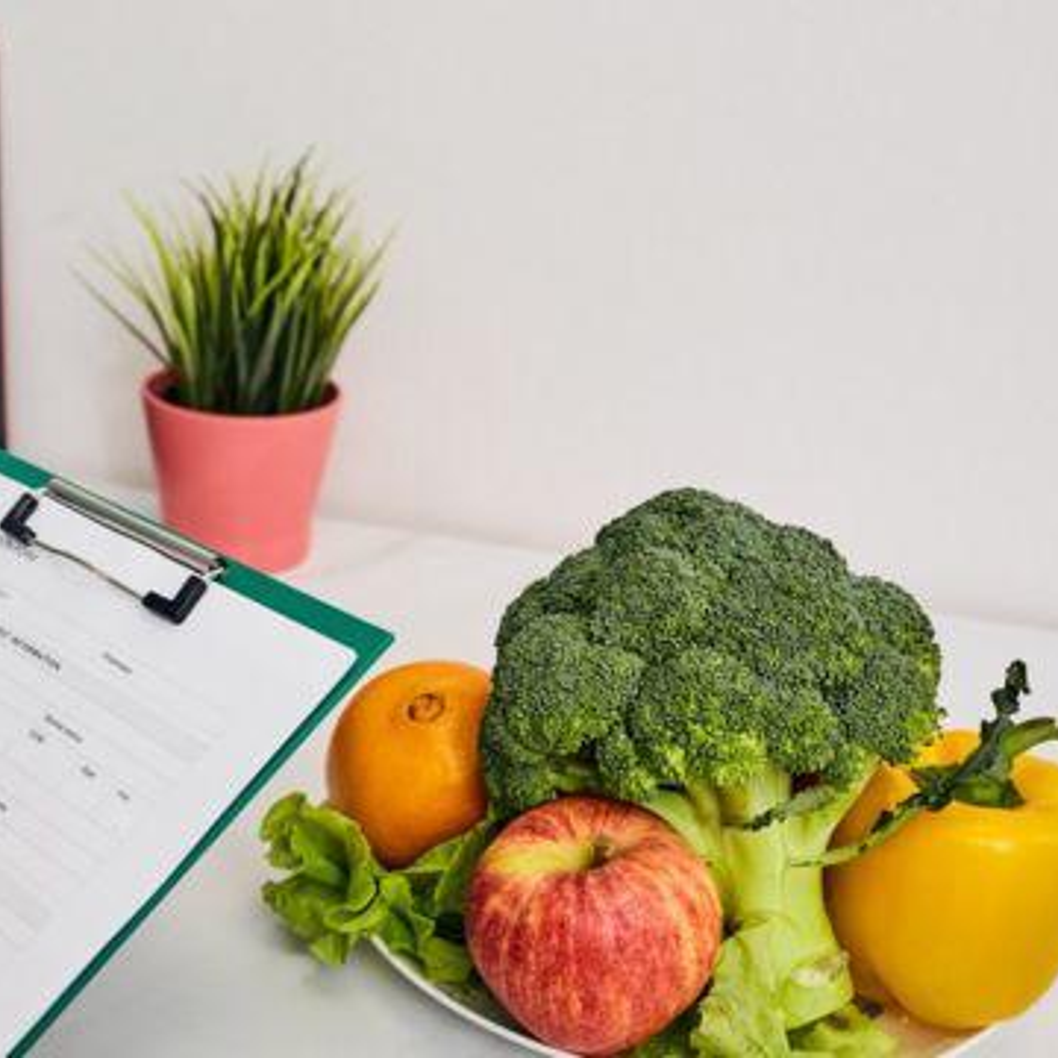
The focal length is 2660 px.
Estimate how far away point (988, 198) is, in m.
1.27
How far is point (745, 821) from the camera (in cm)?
100.9
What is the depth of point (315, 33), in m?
1.38
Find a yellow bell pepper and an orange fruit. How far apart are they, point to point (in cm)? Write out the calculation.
Yellow bell pepper: at (965, 891), depth: about 98.0 cm
Orange fruit: at (412, 756), depth: about 106.0 cm
Offset in the image plane: about 20.2 cm
Depth offset = 106.0 - 98.0 = 8.0 cm
Distance = sqrt(offset in the image plane^2 + depth offset^2) = sqrt(20.2^2 + 8.0^2) = 21.7 cm
